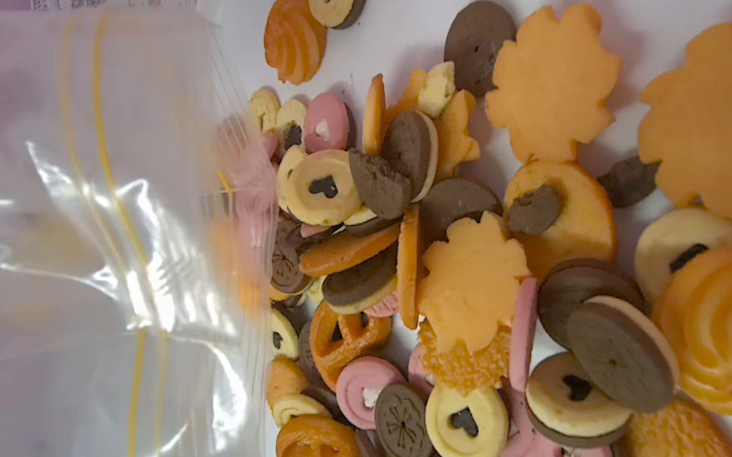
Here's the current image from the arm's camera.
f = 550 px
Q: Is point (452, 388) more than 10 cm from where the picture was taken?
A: yes
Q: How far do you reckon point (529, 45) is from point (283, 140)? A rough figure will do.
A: around 15 cm
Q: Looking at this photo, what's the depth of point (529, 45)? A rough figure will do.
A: around 17 cm
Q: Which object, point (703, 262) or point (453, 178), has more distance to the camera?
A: point (453, 178)
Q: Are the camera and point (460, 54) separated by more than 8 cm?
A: yes
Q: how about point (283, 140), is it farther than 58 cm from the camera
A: no
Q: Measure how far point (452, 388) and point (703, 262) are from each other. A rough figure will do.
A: around 9 cm
